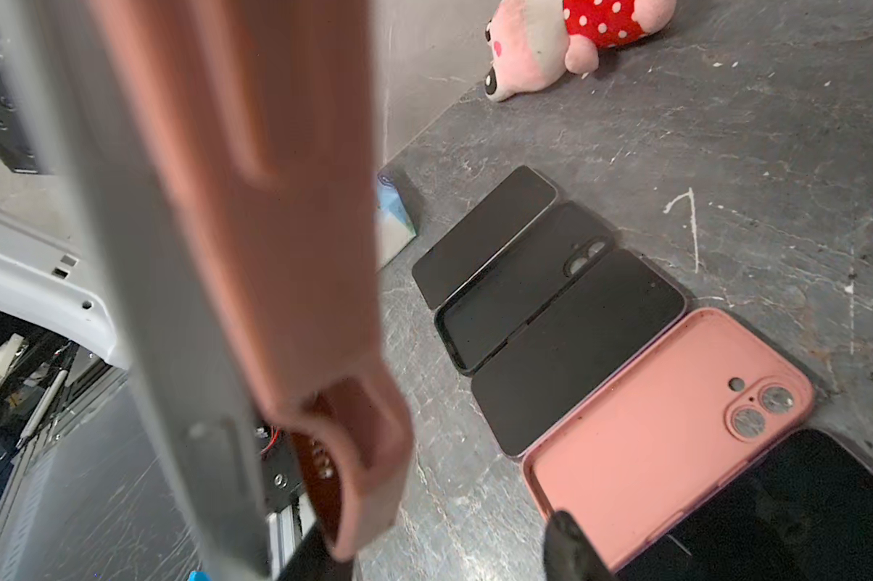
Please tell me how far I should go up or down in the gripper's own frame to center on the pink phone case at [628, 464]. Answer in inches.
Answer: Down by 5.2 in
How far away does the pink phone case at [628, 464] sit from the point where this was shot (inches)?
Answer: ~10.7 in
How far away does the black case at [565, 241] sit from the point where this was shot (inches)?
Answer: ~15.2 in
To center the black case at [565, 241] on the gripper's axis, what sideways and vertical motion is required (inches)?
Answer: Right by 3.4 in / down by 3.0 in
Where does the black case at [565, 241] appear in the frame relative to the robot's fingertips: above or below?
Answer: Above
